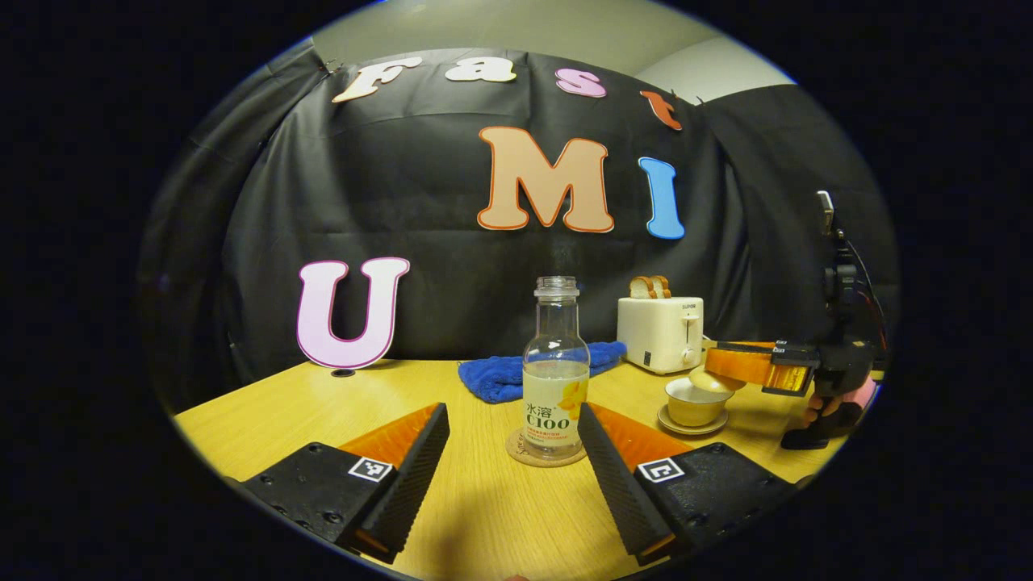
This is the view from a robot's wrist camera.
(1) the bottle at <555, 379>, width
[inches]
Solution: Maybe 2.1 in.
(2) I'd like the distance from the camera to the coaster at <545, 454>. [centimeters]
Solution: 20.1 cm from the camera.
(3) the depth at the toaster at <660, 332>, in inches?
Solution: It's 16.2 in away.
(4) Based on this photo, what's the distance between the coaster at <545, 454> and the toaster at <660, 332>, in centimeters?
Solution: Approximately 32.9 cm.
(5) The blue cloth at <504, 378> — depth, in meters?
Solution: Around 0.380 m.
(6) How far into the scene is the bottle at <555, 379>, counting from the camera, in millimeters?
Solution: It's roughly 193 mm from the lens.
